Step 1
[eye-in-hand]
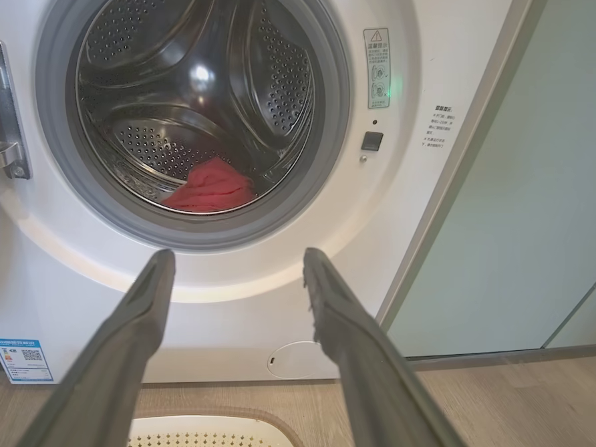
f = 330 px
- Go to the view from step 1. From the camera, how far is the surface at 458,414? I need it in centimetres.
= 67.6
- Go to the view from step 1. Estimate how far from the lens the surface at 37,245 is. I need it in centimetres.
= 35.4
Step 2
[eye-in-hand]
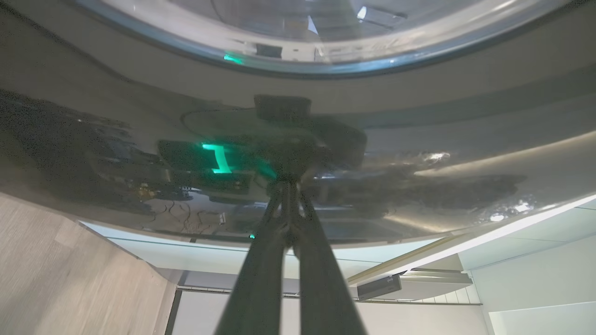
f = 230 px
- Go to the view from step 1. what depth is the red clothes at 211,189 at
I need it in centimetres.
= 56.9
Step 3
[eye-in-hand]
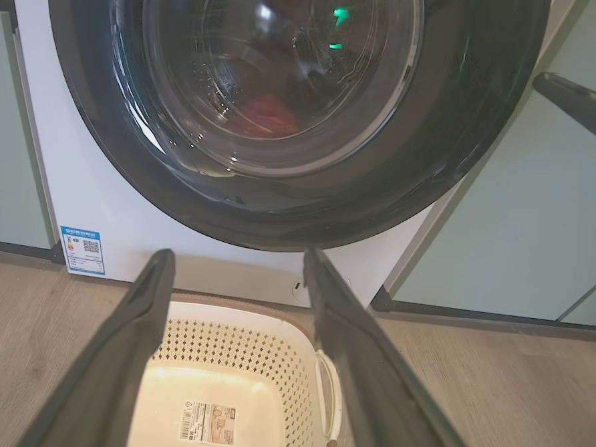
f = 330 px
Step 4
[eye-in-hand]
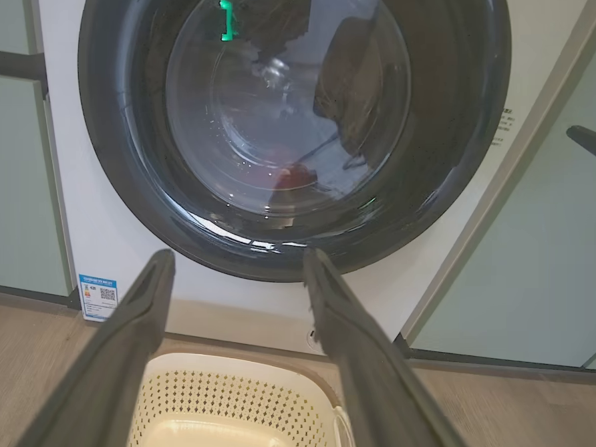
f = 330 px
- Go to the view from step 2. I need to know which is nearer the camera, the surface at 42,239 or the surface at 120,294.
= surface at 42,239
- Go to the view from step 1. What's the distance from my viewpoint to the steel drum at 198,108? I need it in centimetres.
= 64.0
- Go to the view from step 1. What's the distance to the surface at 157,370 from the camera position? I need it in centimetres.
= 52.9
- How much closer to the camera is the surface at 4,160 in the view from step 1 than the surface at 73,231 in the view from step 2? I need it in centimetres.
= 34.6
